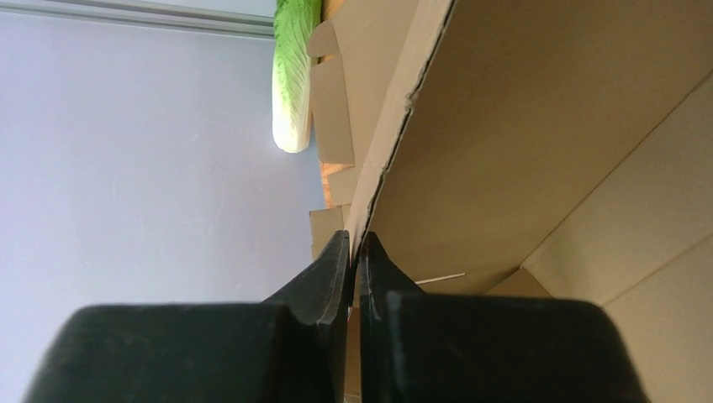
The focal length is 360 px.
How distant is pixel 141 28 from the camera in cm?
63.0

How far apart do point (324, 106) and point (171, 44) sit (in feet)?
1.052

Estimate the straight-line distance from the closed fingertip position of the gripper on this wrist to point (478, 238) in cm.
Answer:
10.9

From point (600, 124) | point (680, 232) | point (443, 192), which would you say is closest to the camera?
point (443, 192)

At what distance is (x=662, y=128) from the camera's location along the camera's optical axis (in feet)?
0.721

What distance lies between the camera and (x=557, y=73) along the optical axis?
140mm

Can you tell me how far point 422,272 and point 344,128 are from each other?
40.7cm

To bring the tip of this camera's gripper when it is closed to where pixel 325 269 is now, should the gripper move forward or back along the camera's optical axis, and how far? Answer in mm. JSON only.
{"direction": "back", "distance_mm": 47}

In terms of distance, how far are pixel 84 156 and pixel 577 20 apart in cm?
68.4

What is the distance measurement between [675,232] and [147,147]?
693 mm

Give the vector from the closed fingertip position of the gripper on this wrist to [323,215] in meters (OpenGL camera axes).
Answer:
(-0.045, -0.010, -0.480)

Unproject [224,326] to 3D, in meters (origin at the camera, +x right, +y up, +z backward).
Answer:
(-0.012, -0.012, -0.033)

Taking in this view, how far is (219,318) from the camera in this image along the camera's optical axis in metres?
0.033

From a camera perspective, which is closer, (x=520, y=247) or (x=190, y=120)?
(x=520, y=247)

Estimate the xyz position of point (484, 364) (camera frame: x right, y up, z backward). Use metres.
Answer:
(0.011, -0.014, -0.030)

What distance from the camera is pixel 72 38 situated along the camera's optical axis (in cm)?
58.3

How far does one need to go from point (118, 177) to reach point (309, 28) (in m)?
0.405

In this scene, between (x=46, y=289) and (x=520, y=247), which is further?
(x=46, y=289)

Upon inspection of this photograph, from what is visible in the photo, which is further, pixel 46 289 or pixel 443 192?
pixel 46 289

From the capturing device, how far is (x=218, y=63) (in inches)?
27.00

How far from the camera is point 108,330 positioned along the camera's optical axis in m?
0.033

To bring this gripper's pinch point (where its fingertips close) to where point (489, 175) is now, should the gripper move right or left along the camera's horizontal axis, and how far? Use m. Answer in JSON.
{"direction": "right", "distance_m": 0.072}

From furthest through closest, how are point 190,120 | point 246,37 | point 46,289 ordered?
point 246,37 → point 190,120 → point 46,289

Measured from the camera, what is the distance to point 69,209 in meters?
0.564

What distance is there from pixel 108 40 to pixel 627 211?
0.755 metres

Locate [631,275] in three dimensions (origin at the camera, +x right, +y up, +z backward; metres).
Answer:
(0.191, -0.052, -0.244)

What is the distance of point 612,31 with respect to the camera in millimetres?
138
